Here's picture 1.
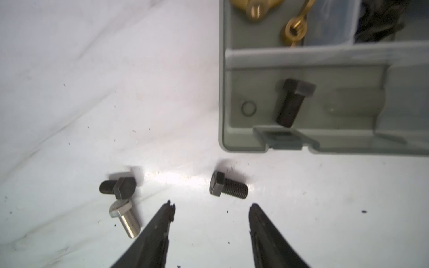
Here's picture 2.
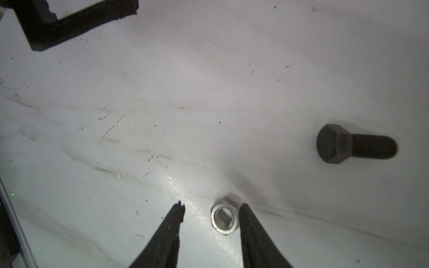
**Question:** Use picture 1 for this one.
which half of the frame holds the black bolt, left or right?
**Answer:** left

